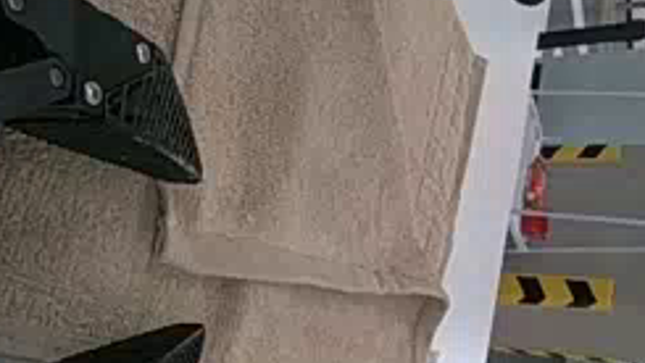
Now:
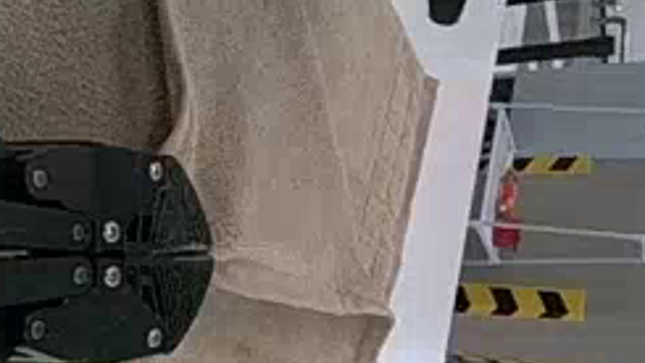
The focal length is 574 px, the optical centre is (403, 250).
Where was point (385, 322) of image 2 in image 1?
[440, 303]
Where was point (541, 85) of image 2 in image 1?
[567, 71]
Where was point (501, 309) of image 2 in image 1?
[528, 298]
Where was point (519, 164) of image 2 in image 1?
[547, 152]
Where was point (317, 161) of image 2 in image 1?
[380, 139]
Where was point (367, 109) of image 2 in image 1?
[421, 88]
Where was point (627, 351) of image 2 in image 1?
out of view
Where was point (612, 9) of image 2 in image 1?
out of view
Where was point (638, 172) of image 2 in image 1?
out of view
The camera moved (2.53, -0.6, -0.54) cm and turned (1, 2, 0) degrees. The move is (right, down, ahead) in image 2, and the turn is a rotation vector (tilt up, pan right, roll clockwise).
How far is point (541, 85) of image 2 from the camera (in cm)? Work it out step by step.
In image 1: (567, 71)
Lens distortion: small
With the camera's turn undone = (567, 71) rotated by (-1, -2, 0) degrees = (545, 84)
Disparity in x = 545 - 541 = 4 px, too small to triangulate
Estimated depth ~ 271.6 cm
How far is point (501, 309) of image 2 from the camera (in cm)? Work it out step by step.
In image 1: (528, 298)
Lens distortion: small
With the camera's turn undone = (528, 298) rotated by (-1, -2, 0) degrees = (507, 308)
Disparity in x = 507 - 501 = 6 px, too small to triangulate
Estimated depth ~ 225.8 cm
